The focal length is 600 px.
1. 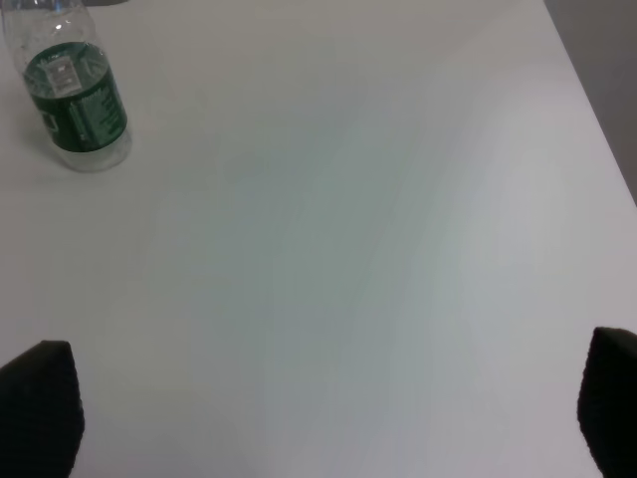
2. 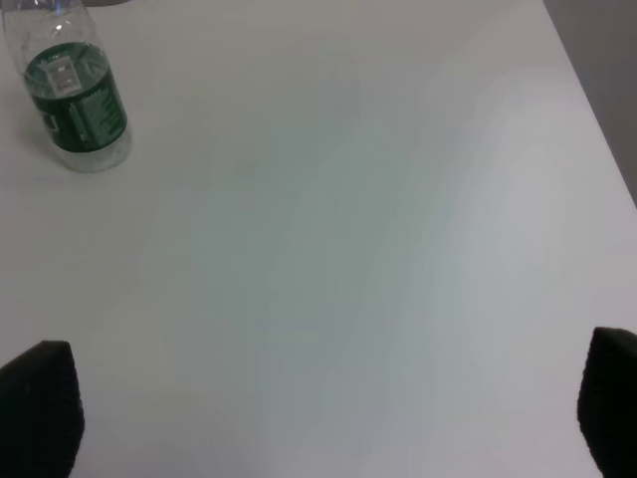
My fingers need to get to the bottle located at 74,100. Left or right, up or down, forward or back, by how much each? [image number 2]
14.7 centimeters left, 0.7 centimeters up and 29.2 centimeters forward to get there.
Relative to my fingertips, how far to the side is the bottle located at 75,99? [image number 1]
14.7 centimeters left, approximately.
